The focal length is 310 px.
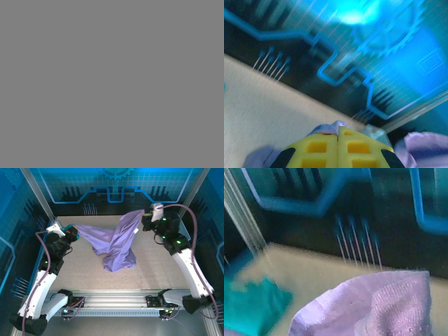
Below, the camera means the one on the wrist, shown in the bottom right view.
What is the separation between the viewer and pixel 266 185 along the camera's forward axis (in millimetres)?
822

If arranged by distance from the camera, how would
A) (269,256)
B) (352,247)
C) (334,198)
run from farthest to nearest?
(269,256) > (352,247) > (334,198)

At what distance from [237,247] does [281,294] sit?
311mm

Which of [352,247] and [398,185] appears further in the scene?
[352,247]

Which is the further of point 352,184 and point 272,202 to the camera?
point 272,202

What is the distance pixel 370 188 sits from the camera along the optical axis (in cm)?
63.0

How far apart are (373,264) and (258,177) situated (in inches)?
14.25

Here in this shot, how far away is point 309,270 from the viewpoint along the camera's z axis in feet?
2.721

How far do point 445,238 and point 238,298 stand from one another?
1.560ft

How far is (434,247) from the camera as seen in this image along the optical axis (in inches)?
24.58

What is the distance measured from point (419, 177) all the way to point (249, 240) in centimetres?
61.0

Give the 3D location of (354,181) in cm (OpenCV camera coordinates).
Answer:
(3.9, -14.4, 64.4)

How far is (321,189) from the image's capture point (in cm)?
71.3

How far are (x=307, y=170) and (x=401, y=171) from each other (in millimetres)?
232

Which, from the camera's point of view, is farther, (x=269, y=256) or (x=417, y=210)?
(x=269, y=256)

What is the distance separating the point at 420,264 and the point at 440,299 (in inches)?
3.54

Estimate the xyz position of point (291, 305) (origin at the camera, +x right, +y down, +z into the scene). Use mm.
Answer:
(-100, 125, 742)

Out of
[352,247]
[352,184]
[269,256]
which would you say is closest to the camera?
[352,184]

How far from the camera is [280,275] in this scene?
84.5cm

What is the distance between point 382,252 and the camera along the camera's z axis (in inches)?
28.53

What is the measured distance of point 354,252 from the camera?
78.3cm

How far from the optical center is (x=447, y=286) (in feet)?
2.144

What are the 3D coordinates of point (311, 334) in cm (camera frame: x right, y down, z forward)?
(-1.7, 6.0, 23.3)
